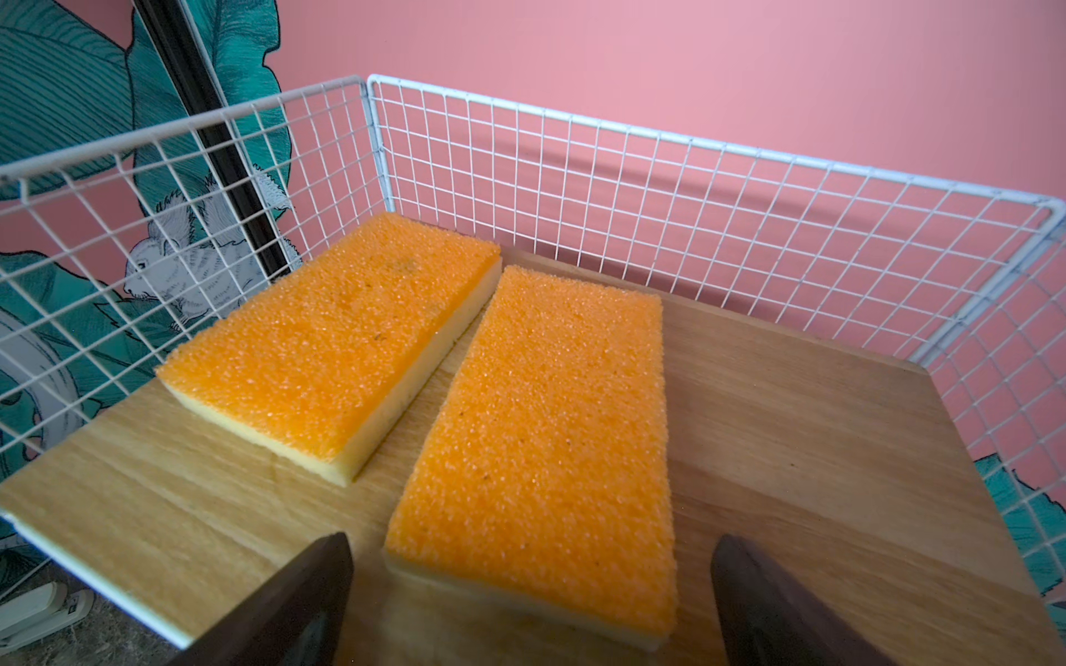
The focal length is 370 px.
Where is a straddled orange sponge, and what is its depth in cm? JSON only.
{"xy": [531, 519], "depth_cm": 9.3}
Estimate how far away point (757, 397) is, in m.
0.151
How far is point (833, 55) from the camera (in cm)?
24.0
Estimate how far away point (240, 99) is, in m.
0.482
